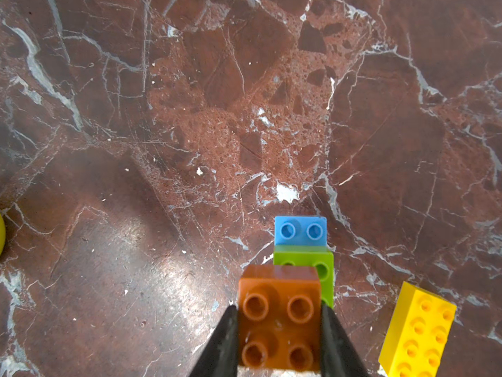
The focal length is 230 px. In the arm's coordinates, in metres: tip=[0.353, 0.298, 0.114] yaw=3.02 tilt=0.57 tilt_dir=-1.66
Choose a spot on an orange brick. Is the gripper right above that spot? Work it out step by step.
Orange brick: at (279, 299)
Going straight down, the gripper lands at: (279, 315)
Error right in the image: about 0.000 m
Error up in the image: about 0.008 m
Image right, in the arm's axes = (cos(yaw), sin(yaw)) = (cos(3.02), sin(3.02)) = (-0.993, 0.121)
Image up, in the arm's axes = (-sin(yaw), cos(yaw)) = (-0.121, -0.993)
Move = error right * image right + error up * image up = 0.000 * (-0.993, 0.121) + 0.008 * (-0.121, -0.993) = (-0.001, -0.008) m
Target = tip + move = (0.353, 0.298) + (-0.001, -0.008) = (0.352, 0.290) m
Distance to move = sqrt((-0.001)^2 + (-0.008)^2) = 0.008 m
Lined up (within 0.02 m)? 0.008 < 0.02, so yes
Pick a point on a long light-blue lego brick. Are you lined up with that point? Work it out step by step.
Long light-blue lego brick: at (297, 230)
Going straight down, the gripper lands at: (279, 315)
Error right in the image: about 0.010 m
Error up in the image: about 0.028 m
Image right, in the arm's axes = (cos(yaw), sin(yaw)) = (cos(3.02), sin(3.02)) = (-0.993, 0.121)
Image up, in the arm's axes = (-sin(yaw), cos(yaw)) = (-0.121, -0.993)
Move = error right * image right + error up * image up = 0.010 * (-0.993, 0.121) + 0.028 * (-0.121, -0.993) = (-0.013, -0.027) m
Target = tip + move = (0.353, 0.298) + (-0.013, -0.027) = (0.340, 0.271) m
Distance to move = sqrt((-0.013)^2 + (-0.027)^2) = 0.030 m
Lined up (within 0.02 m)? 0.030 >= 0.02, so no
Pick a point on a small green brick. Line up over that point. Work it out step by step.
Small green brick: at (318, 259)
Going straight down, the gripper lands at: (279, 315)
Error right in the image: about 0.020 m
Error up in the image: about 0.016 m
Image right, in the arm's axes = (cos(yaw), sin(yaw)) = (cos(3.02), sin(3.02)) = (-0.993, 0.121)
Image up, in the arm's axes = (-sin(yaw), cos(yaw)) = (-0.121, -0.993)
Move = error right * image right + error up * image up = 0.020 * (-0.993, 0.121) + 0.016 * (-0.121, -0.993) = (-0.022, -0.013) m
Target = tip + move = (0.353, 0.298) + (-0.022, -0.013) = (0.331, 0.285) m
Distance to move = sqrt((-0.022)^2 + (-0.013)^2) = 0.026 m
Lined up before moving (within 0.02 m)? 0.026 >= 0.02, so no
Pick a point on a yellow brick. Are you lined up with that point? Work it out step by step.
Yellow brick: at (422, 320)
Going straight down, the gripper lands at: (279, 315)
Error right in the image: about 0.105 m
Error up in the image: about -0.036 m
Image right, in the arm's axes = (cos(yaw), sin(yaw)) = (cos(3.02), sin(3.02)) = (-0.993, 0.121)
Image up, in the arm's axes = (-sin(yaw), cos(yaw)) = (-0.121, -0.993)
Move = error right * image right + error up * image up = 0.105 * (-0.993, 0.121) + (-0.036) * (-0.121, -0.993) = (-0.100, 0.048) m
Target = tip + move = (0.353, 0.298) + (-0.100, 0.048) = (0.253, 0.346) m
Distance to move = sqrt((-0.100)^2 + 0.048^2) = 0.111 m
Lined up (within 0.02 m)? 0.111 >= 0.02, so no
